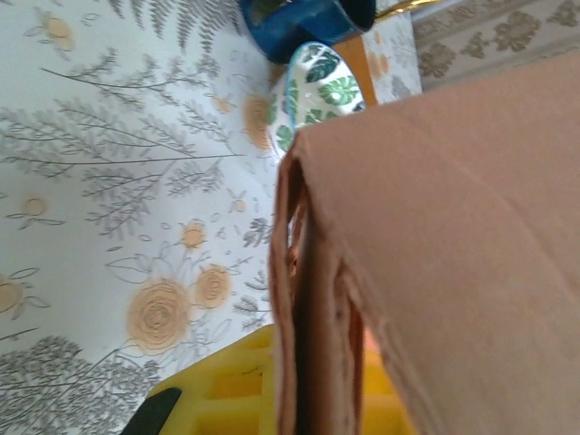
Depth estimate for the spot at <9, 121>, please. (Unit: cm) Roughly 16.2 cm
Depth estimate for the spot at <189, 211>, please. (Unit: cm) Roughly 23.5 cm
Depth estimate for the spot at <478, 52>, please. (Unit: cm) Roughly 65.5 cm
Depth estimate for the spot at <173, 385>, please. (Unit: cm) Roughly 6.5 cm
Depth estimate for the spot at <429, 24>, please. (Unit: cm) Roughly 70.3 cm
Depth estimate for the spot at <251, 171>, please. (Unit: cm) Roughly 28.4 cm
